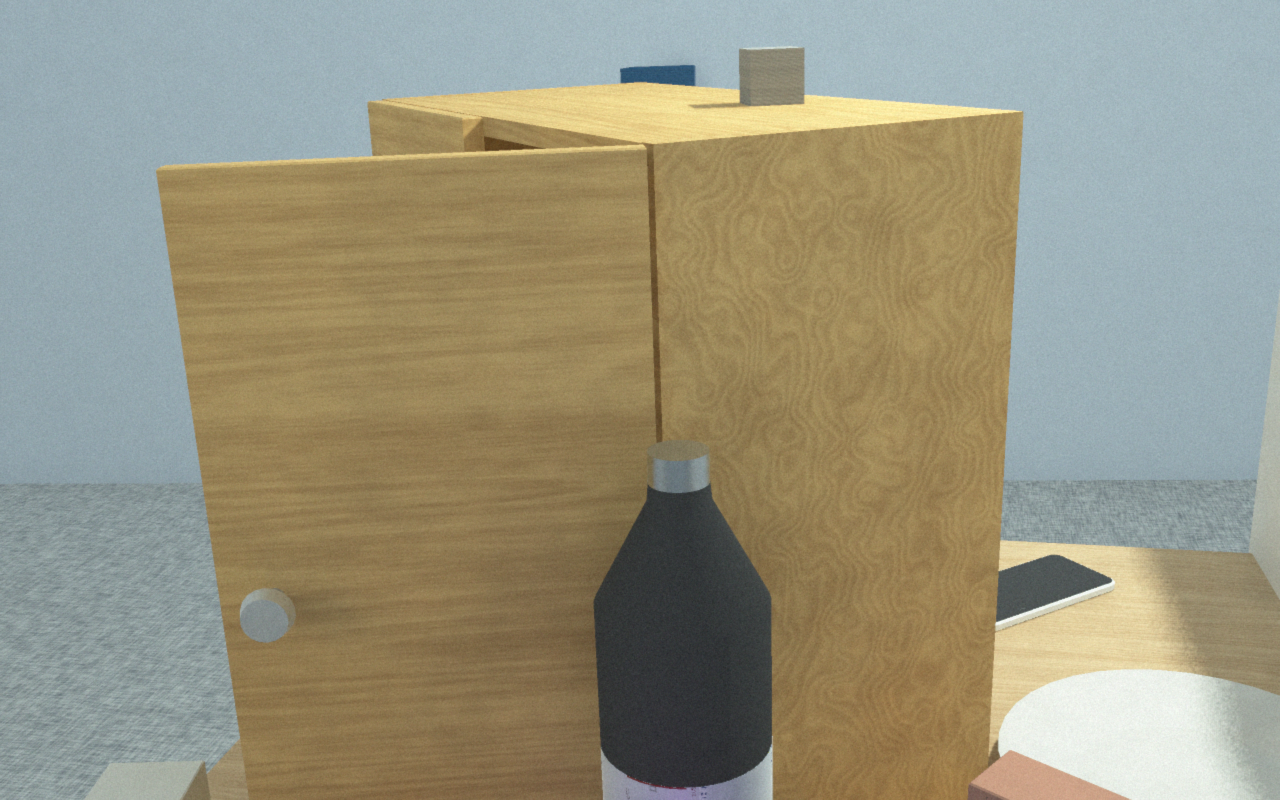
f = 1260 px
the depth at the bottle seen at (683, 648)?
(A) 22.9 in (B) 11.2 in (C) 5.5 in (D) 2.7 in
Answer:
A
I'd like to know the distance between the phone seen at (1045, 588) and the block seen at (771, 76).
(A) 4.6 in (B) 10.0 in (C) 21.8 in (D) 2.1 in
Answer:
C
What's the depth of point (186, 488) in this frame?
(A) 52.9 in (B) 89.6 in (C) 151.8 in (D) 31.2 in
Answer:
C
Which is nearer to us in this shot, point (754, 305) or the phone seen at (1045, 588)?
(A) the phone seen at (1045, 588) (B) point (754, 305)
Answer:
B
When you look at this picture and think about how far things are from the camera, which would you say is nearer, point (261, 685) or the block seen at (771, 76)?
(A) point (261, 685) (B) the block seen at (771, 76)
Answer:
A
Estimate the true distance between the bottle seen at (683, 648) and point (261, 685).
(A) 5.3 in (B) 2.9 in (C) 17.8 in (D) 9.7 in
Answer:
D
